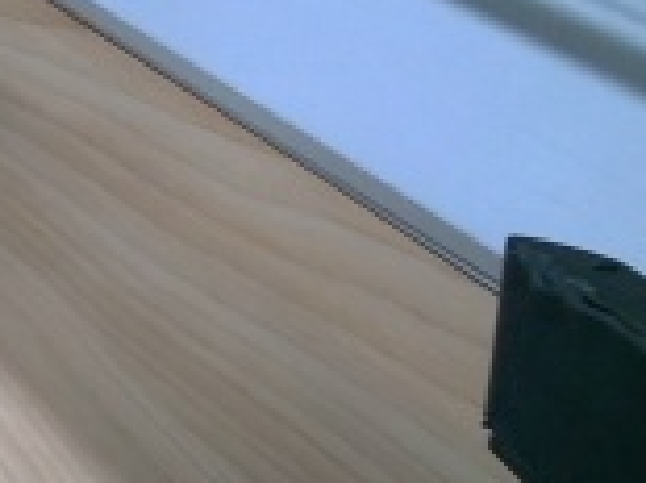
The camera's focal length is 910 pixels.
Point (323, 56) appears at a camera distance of 26.3 centimetres.
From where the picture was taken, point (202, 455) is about 20.4 centimetres away.
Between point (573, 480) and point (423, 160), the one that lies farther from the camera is point (423, 160).
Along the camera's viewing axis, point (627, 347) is 8.3 centimetres out.
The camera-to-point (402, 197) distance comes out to 23.8 centimetres.
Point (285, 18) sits 27.2 centimetres from the camera.
